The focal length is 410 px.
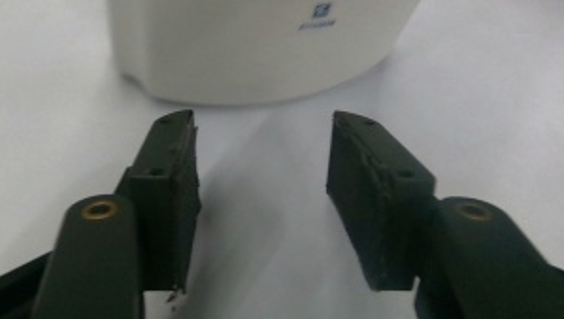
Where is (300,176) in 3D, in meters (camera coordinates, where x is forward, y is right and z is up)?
(0.131, 0.006, -0.005)

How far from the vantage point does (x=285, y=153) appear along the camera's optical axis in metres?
0.134

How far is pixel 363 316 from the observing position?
117 mm

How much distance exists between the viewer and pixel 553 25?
0.188 meters

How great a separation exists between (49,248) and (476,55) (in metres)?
0.168

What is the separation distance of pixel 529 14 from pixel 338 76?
0.338 feet

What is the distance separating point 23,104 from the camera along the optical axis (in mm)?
122

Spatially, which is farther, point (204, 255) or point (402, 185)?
point (204, 255)

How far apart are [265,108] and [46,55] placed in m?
0.077

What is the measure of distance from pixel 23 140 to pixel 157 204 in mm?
71

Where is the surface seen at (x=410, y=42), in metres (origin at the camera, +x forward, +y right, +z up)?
(0.167, 0.050, 0.046)

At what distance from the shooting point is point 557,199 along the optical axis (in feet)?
0.483

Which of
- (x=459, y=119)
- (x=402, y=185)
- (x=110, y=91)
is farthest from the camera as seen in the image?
(x=459, y=119)

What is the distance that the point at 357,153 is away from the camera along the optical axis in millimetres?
92

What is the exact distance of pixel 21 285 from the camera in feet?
0.210

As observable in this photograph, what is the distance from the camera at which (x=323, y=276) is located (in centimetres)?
11.9

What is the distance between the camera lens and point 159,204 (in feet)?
0.247

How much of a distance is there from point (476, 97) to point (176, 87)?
111 mm

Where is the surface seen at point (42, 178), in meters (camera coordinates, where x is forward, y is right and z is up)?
(0.114, -0.071, -0.006)

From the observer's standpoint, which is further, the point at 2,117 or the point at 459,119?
the point at 459,119

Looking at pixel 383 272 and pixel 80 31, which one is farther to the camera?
pixel 80 31

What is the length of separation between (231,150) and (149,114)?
29mm

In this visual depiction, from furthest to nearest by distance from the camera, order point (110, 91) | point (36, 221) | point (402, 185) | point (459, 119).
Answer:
point (459, 119), point (110, 91), point (36, 221), point (402, 185)
